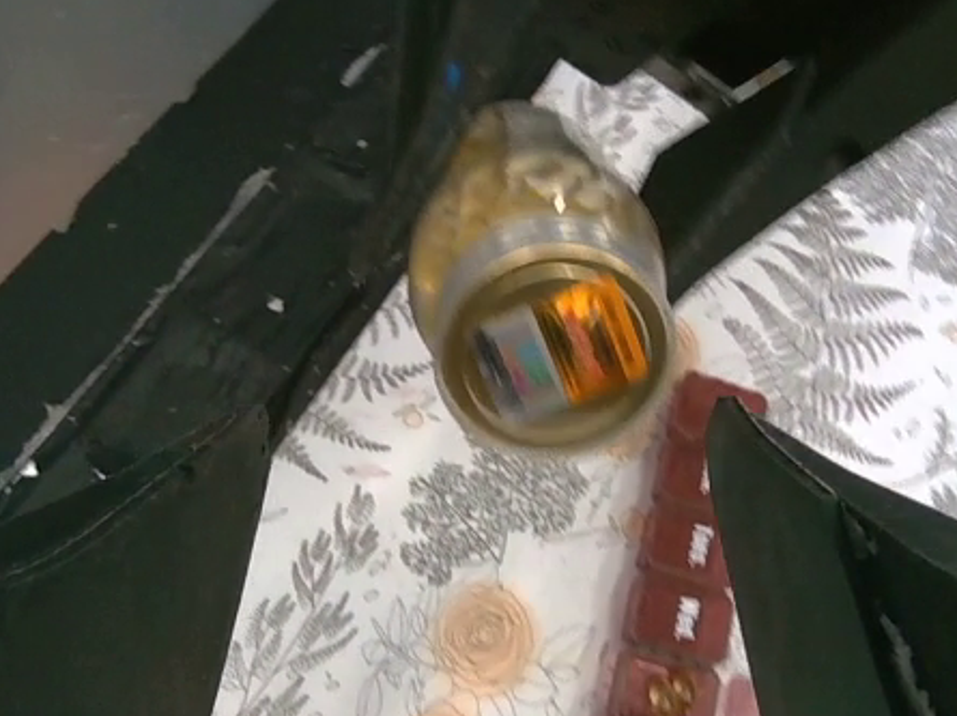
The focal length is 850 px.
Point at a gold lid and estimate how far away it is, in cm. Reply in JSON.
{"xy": [530, 276], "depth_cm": 13.1}
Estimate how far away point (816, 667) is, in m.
0.098
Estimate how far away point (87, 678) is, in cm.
8.2
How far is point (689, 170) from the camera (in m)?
0.196
